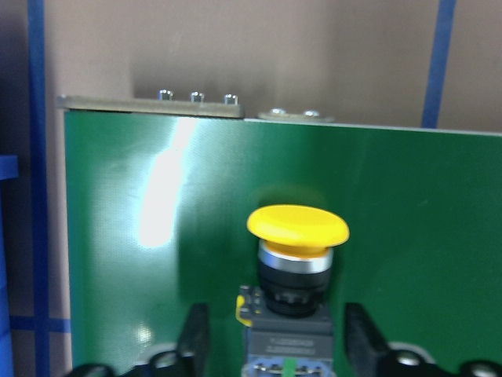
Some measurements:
<question>So how far away from us is the yellow cap seen at (x=300, y=231) in this picture (centimeters)? Leave out the unit.</question>
<answer>14.9</answer>
<question>how much do we translate the arm in the plane perpendicular to the gripper's axis to target the yellow cap seen at (x=300, y=231)
In centimeters, please. Leave out the unit. Positive means right and up.</question>
<answer>[+0.7, +4.2]</answer>
